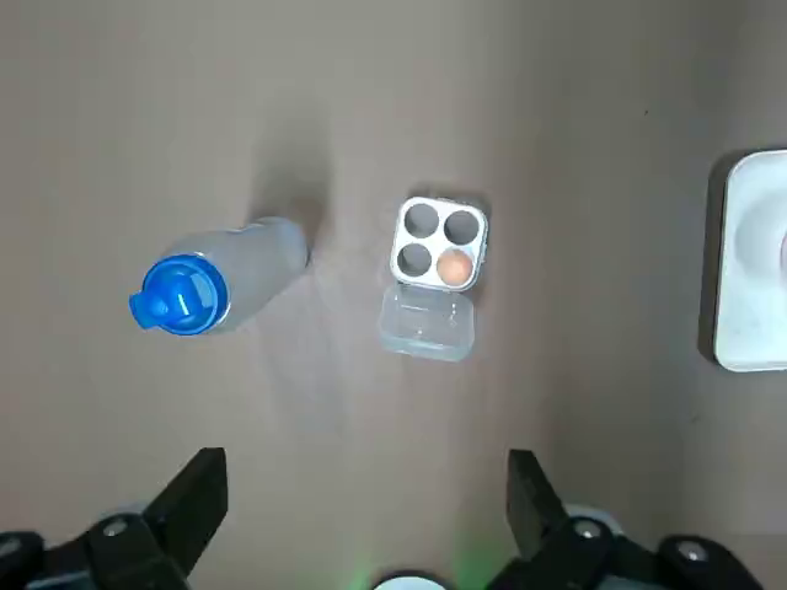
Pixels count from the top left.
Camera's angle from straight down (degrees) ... 13
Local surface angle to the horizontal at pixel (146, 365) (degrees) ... 0
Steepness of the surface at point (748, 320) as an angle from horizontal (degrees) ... 1
